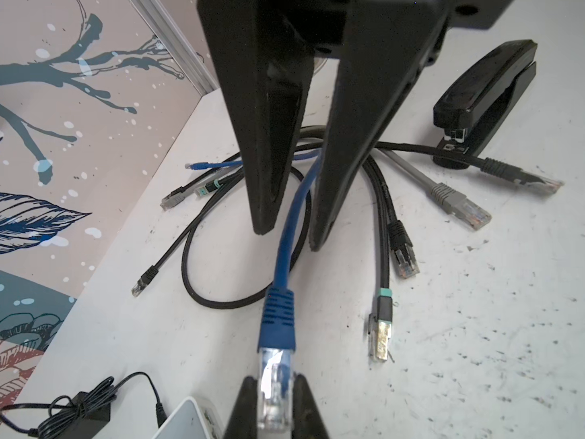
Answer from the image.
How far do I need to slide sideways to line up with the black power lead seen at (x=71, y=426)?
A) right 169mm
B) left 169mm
B) left 169mm
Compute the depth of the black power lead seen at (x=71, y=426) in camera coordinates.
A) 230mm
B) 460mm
A) 230mm
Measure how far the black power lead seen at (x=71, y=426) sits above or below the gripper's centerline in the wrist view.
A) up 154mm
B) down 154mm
B) down 154mm
